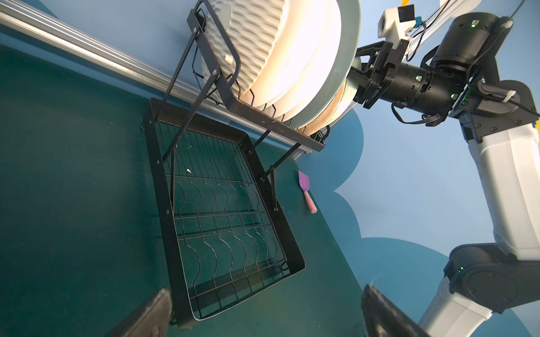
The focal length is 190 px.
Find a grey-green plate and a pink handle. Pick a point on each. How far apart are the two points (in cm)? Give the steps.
Grey-green plate: pixel (336, 73), depth: about 26.5 cm
Pink handle: pixel (306, 194), depth: about 74.6 cm
Difference in the image plane: about 19.2 cm
Depth difference = 74.6 - 26.5 = 48.1 cm
Total distance = sqrt(difference in the image plane^2 + depth difference^2) = sqrt(19.2^2 + 48.1^2) = 51.8 cm
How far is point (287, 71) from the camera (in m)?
0.233
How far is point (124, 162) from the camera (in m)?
0.351
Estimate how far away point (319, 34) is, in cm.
22.7
